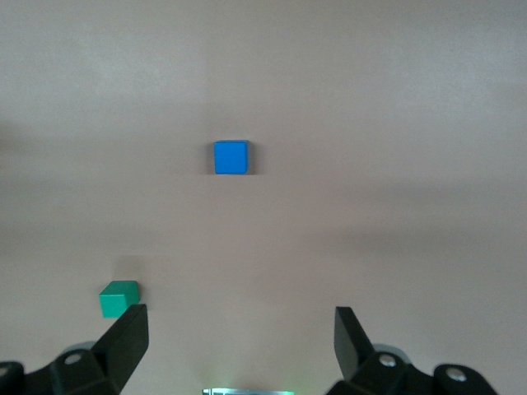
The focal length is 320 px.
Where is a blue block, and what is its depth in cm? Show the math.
Location: (231, 152)
Edge pixels: (214, 157), (248, 157)
Span in the image = 248 − 214 = 34 px
Actual span ≈ 5.3 cm
Depth = focal length × actual span / span in the image = 320 × 5.3 / 34 = 49.9 cm
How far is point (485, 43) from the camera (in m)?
0.49
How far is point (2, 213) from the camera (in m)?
0.58
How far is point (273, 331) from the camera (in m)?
0.64
